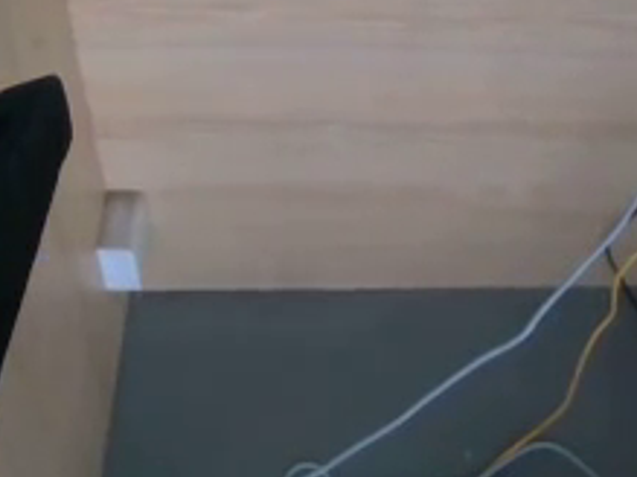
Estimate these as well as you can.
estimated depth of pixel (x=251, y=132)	1.03 meters
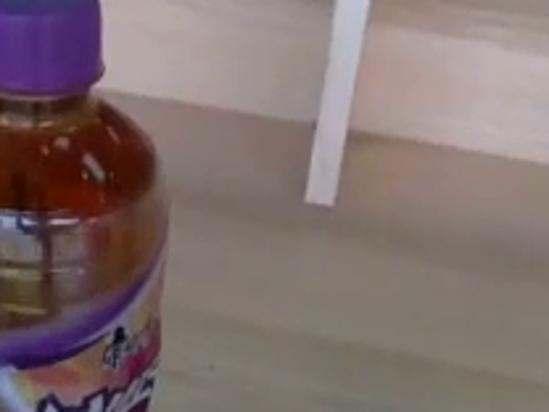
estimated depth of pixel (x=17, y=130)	0.18 meters
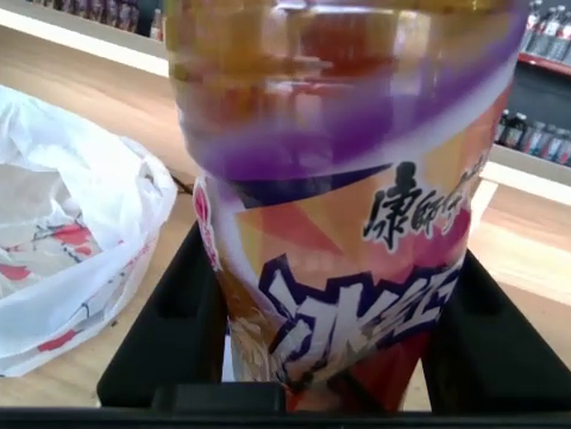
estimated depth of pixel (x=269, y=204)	0.06 meters
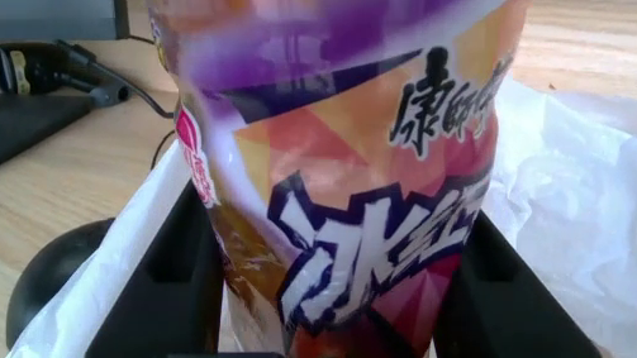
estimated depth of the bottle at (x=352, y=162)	0.06 meters
